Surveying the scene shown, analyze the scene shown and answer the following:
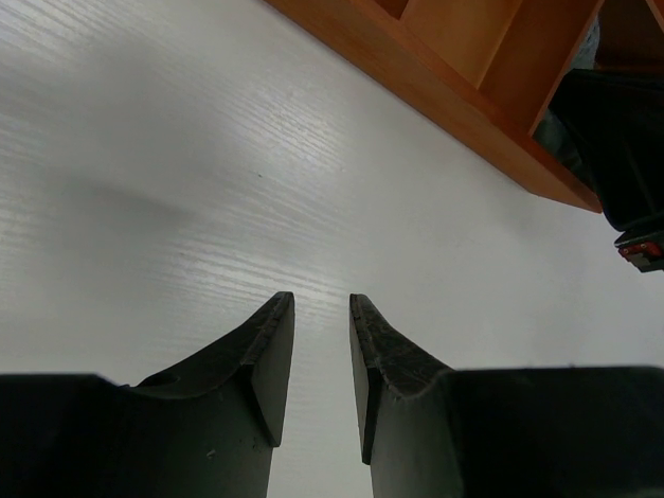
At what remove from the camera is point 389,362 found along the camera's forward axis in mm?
82

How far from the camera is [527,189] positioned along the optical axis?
0.263 meters

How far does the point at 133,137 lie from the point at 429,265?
175 millimetres

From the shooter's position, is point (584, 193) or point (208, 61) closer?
point (208, 61)

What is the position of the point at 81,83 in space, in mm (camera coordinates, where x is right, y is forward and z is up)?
(-88, 145, 58)

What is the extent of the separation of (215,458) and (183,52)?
5.78 inches

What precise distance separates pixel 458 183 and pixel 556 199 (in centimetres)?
6.6

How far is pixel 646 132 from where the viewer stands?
172 mm

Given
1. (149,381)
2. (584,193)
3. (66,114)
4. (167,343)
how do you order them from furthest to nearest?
(584,193), (167,343), (66,114), (149,381)

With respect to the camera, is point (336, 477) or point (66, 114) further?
point (336, 477)

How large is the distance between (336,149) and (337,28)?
2.20 inches

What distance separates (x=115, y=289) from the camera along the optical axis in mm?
175

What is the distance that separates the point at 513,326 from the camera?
0.320 metres

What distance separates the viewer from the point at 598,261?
1.130 ft

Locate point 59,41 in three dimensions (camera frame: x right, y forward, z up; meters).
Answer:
(-0.091, 0.139, 0.069)

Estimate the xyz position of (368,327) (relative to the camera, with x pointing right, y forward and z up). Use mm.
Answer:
(9, 105, -20)

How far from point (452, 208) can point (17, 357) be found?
0.740 ft

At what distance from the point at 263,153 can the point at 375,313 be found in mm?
99

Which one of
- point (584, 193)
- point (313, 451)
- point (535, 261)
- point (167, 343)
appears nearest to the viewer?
point (167, 343)

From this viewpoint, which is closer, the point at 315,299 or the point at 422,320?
the point at 315,299

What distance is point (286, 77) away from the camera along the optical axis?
17.6cm

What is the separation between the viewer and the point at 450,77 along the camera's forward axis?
16.0 cm

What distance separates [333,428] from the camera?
0.268 metres
